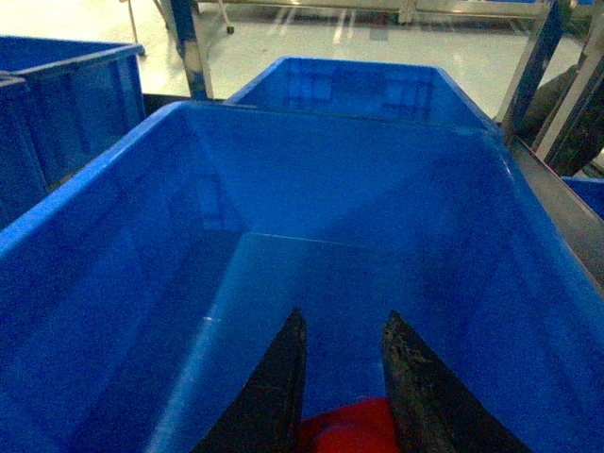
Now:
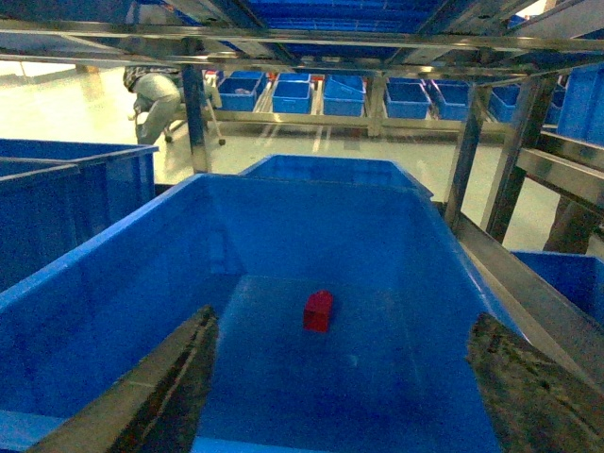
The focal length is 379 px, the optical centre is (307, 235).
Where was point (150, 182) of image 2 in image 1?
[136, 93]
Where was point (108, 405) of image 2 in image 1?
on the gripper
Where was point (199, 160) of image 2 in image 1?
[192, 63]
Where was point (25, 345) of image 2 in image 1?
out of view
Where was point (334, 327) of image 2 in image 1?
[359, 314]
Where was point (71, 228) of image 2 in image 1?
[33, 160]
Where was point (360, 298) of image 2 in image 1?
[392, 270]
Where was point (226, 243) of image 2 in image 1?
[222, 194]
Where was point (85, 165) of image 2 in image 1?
[40, 78]
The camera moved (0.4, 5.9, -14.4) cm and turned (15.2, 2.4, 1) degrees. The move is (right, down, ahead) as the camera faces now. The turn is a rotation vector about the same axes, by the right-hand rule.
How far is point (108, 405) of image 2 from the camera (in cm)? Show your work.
Same point in image 1: it moves with the camera, so can't triangulate
Estimated depth ≈ 6.6 cm
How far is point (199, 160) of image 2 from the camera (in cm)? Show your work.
Same point in image 1: (192, 63)
Lens distortion: small
Without the rotation = (192, 63) rotated by (-15.2, -2.4, -1) degrees = (182, 174)
Shift in x = 182 - 199 = -17 px
Pixels from centre = 182 - 307 = -125 px
Depth = (focal length × move right - pixels from centre × move ahead) / shift = (379 × 0.4 - (-125) × (-14.4)) / (-17) = (151.6 - 1800) / (-17) = -1648.4 / (-17) = 97.0 cm
